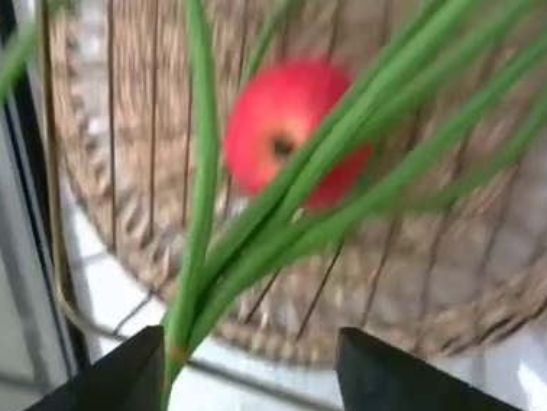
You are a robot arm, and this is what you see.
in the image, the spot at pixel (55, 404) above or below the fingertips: below
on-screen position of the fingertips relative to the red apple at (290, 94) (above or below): below
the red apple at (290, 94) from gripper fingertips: 13.5 centimeters
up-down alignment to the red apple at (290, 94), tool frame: up 5.5 centimeters
